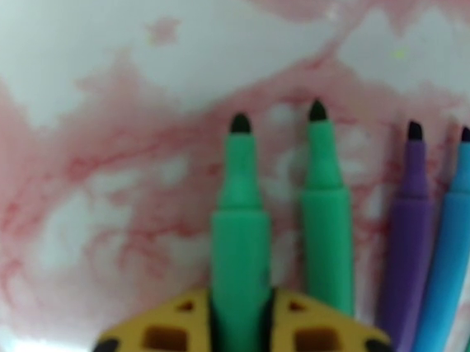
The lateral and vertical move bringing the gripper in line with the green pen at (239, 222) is 4 mm to the left and 31 mm up.
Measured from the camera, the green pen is 79 mm away.
